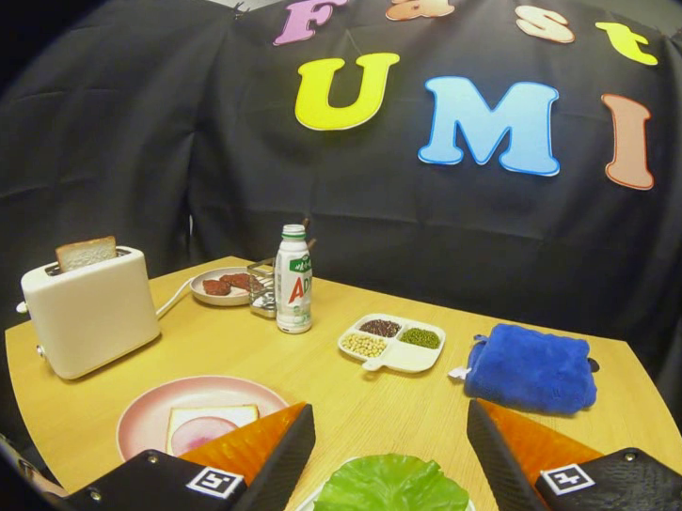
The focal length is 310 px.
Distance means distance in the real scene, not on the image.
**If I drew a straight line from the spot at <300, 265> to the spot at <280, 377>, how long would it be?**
About 208 mm.

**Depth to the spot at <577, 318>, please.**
About 595 mm.

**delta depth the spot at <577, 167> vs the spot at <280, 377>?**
About 131 mm.

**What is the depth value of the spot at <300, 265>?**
About 511 mm.

